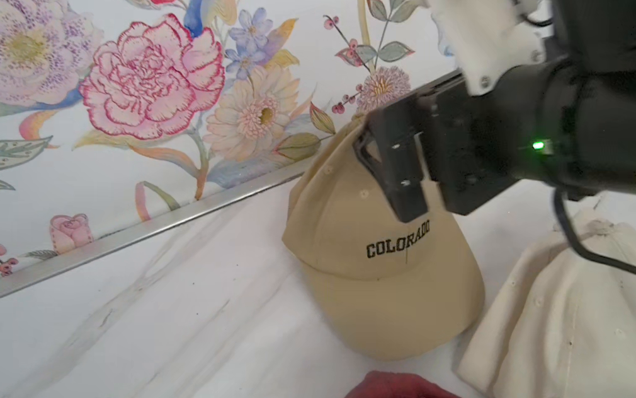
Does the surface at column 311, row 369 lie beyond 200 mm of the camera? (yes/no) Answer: Yes
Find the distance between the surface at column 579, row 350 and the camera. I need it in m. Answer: 0.314 m
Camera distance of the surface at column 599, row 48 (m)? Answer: 0.134 m
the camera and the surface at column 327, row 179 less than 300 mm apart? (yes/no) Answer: No
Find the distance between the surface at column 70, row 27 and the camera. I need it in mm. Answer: 398 mm
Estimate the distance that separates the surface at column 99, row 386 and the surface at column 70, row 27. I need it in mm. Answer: 323 mm
